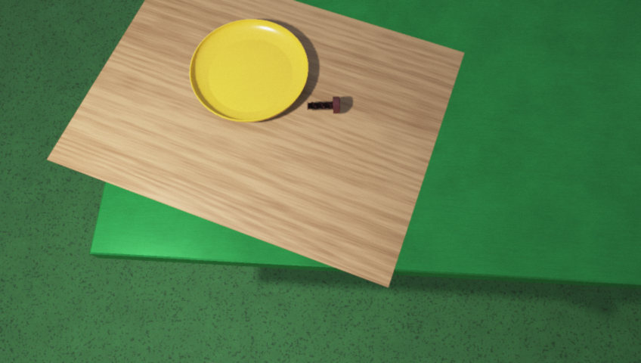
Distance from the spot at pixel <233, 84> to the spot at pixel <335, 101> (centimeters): 14.5 cm
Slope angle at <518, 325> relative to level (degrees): 0°
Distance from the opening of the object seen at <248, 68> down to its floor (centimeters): 1.6 cm
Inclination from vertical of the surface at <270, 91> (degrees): 90°
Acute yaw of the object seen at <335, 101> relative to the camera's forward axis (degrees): 88°
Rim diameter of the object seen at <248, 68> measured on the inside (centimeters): 15.8 cm
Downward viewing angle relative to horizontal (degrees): 70°
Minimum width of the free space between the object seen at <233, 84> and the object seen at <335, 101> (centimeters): 1.3 cm
